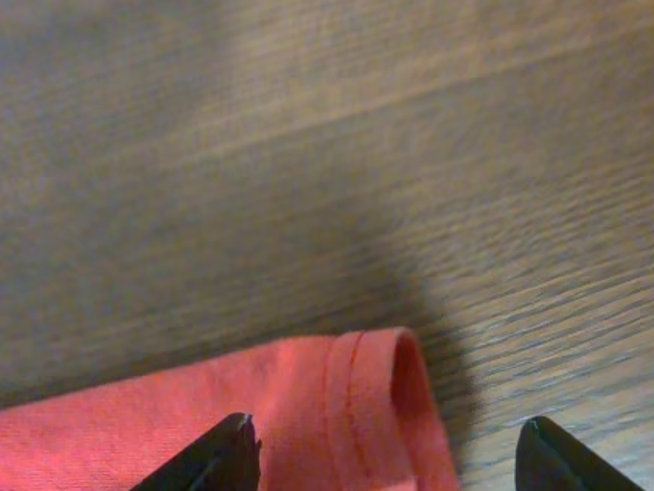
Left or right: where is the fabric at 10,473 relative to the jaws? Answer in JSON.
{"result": "left"}
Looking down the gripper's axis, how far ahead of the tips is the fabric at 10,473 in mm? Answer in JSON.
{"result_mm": 6}
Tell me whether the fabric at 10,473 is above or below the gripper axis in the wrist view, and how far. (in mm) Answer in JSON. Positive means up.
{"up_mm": -16}
